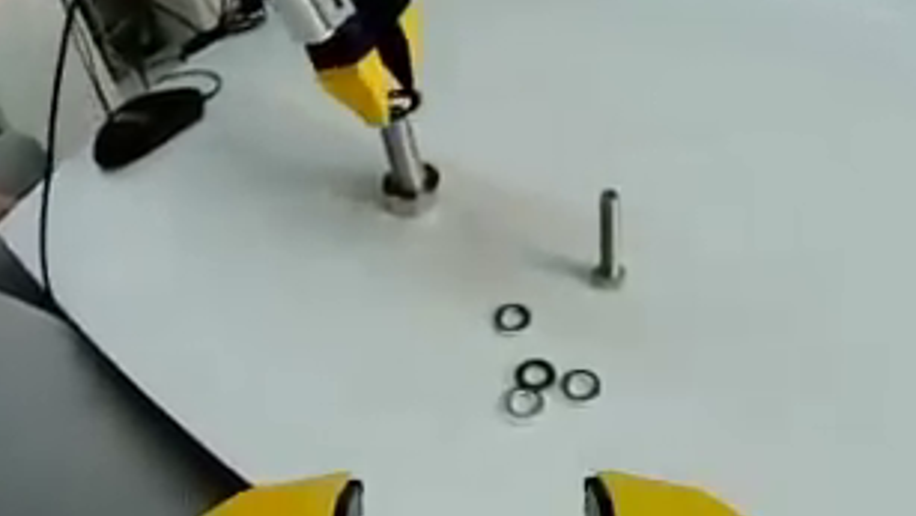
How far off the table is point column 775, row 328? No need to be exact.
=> 0 cm
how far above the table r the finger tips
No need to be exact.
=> 13 cm
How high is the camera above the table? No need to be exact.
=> 26 cm
